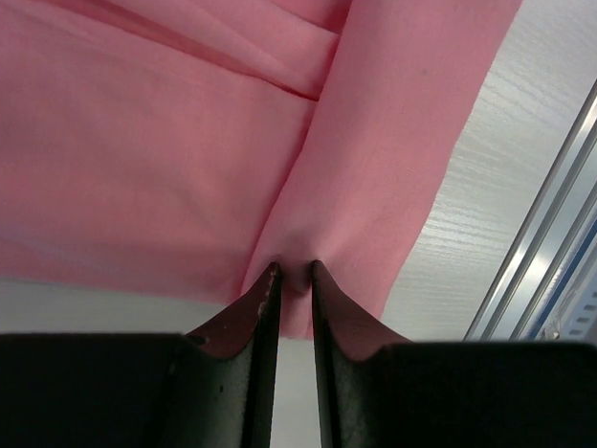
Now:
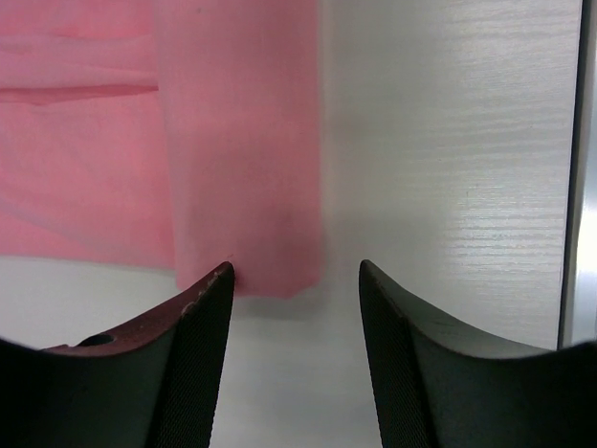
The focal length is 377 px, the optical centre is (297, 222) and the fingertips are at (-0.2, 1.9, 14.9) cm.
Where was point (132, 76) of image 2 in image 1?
[264, 61]
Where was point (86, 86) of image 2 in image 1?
[160, 22]
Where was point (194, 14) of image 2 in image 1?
[419, 75]
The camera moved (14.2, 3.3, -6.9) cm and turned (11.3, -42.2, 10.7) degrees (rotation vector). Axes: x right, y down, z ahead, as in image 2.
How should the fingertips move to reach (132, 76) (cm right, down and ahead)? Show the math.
Match in image 1: (264, 61)
Lens distortion: small
With the camera's turn undone = (264, 61) rotated by (-11.3, 42.2, -10.7) degrees = (542, 103)
Parallax in x = 542 − 132 = 410 px
Pixels from centre = 542 − 297 = 245 px
Depth = (focal length × move right − pixels from centre × move ahead) / parallax = (377 × 14.2 − 245 × (-6.9)) / 410 = (5353.4 − (-1690.5)) / 410 = 7043.9 / 410 = 17.2 cm
Right of the camera ≈ -7.6 cm
Down from the camera ≈ -6.8 cm
From the fingertips = (right, down, depth) − fingertips = (-7.6, -6.8, 17.2) − (-0.2, 1.9, 14.9) = (-7.4, -8.7, 2.3) cm
Would closing now pinch that exact spot? no
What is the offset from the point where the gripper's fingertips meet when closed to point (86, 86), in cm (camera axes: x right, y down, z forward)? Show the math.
Match in image 1: (160, 22)
Lens distortion: small
With the camera's turn undone = (160, 22) rotated by (-11.3, 42.2, -10.7) degrees = (423, 113)
Parallax in x = 423 − 86 = 337 px
Pixels from centre = 423 − 297 = 126 px
Depth = (focal length × move right − pixels from centre × move ahead) / parallax = (377 × 14.2 − 126 × (-6.9)) / 337 = (5353.4 − (-869.4)) / 337 = 6222.8 / 337 = 18.5 cm
Right of the camera ≈ -10.5 cm
Down from the camera ≈ -6.8 cm
From the fingertips = (right, down, depth) − fingertips = (-10.5, -6.8, 18.5) − (-0.2, 1.9, 14.9) = (-10.3, -8.7, 3.6) cm
Would closing now pinch that exact spot? no
